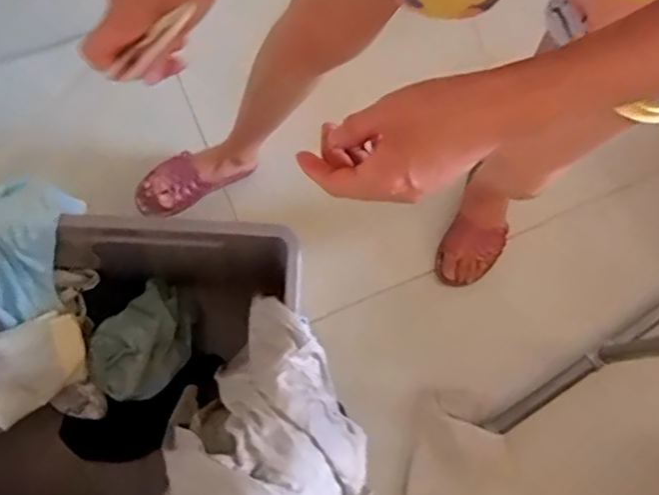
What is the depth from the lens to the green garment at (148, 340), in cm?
95.4
